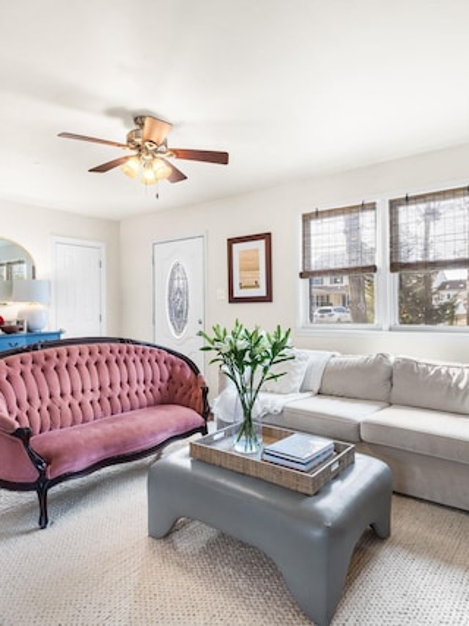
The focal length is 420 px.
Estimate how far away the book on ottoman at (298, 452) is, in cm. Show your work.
Edge pixels: (266, 445), (327, 459)
True size ≈ 30.1 cm
Size in pixels = sqrt((327 - 266)^2 + (459 - 445)^2) = 63 px
Distance from the camera = focal length * true size / size in pixels = 420 * 30.1 / 63 = 200.7 cm
